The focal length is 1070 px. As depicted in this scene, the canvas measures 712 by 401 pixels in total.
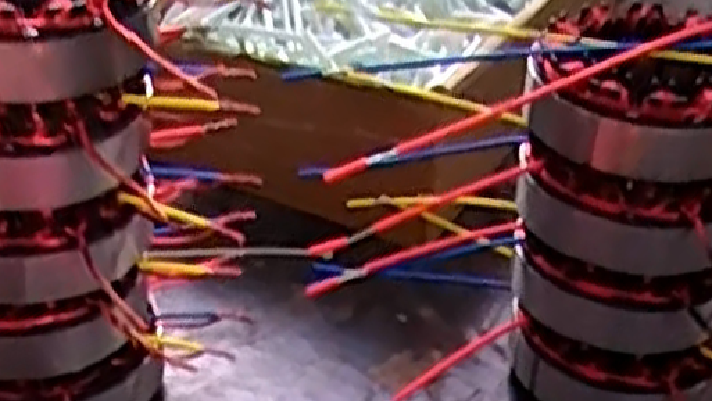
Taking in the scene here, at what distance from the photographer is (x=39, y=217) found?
34.9 centimetres

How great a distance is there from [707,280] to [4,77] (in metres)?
0.260

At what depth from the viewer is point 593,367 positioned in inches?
16.71

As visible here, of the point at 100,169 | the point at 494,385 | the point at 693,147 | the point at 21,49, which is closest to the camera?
the point at 21,49

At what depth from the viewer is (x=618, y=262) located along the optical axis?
386 millimetres

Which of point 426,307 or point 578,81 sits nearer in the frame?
point 578,81

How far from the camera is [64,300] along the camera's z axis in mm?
372

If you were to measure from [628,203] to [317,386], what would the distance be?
6.16 inches

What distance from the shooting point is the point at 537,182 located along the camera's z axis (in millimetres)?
406

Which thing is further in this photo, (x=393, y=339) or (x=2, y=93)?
(x=393, y=339)

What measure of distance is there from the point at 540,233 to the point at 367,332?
11.3 cm

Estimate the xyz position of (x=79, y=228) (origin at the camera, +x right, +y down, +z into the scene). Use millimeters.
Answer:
(-93, 9, 360)

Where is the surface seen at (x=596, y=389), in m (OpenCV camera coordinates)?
(0.096, 0.076, 0.431)

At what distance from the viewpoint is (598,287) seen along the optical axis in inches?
15.99

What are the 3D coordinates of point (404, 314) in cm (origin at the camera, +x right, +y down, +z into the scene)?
(2.3, 5.3, 50.0)

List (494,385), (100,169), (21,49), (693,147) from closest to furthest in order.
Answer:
(21,49) → (100,169) → (693,147) → (494,385)

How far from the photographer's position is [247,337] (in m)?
0.483

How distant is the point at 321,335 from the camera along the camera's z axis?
19.14 inches

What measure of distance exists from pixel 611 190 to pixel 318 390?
0.153 meters

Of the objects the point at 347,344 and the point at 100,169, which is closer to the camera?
the point at 100,169

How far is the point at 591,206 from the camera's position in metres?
0.385

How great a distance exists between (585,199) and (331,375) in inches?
5.61

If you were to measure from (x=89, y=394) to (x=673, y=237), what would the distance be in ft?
0.729
